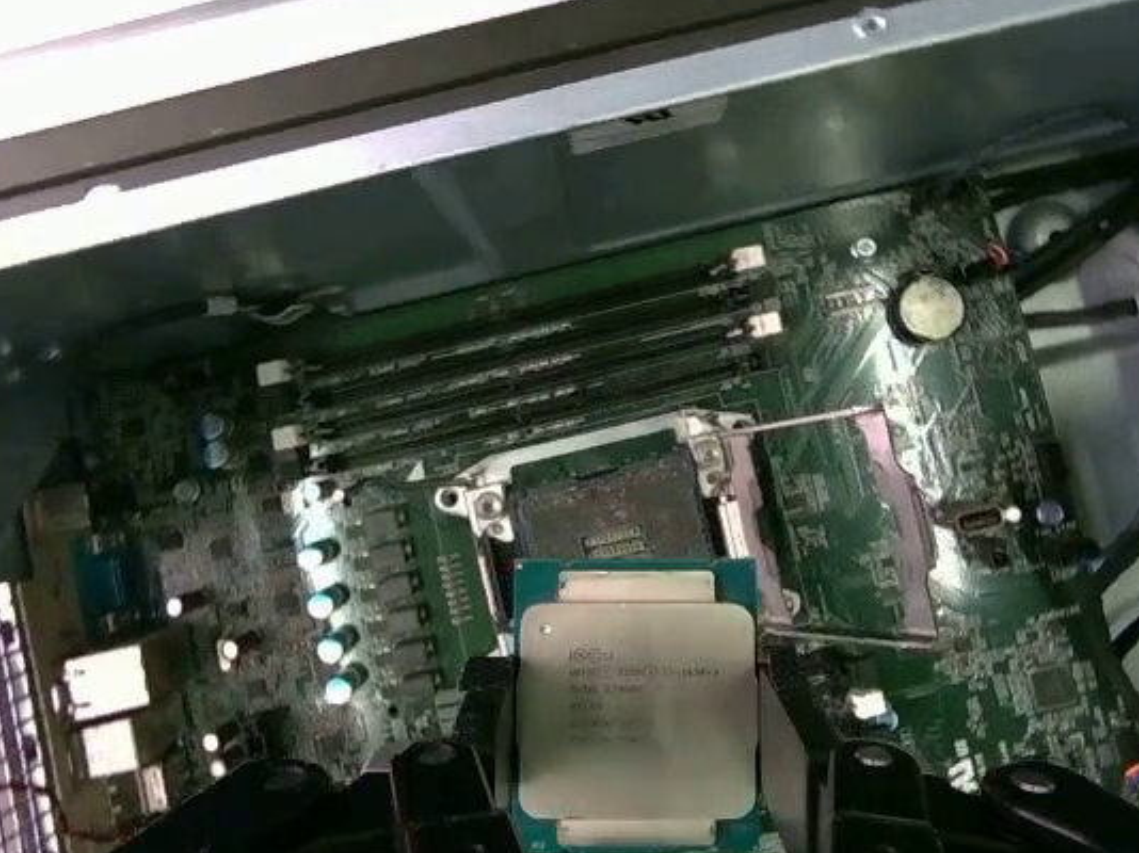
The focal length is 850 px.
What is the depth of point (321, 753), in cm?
26.2
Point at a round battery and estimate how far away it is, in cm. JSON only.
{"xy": [931, 303], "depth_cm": 26.2}
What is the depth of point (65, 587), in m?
0.25
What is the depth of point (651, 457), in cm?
26.4
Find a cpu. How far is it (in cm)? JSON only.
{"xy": [634, 691], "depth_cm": 15.3}
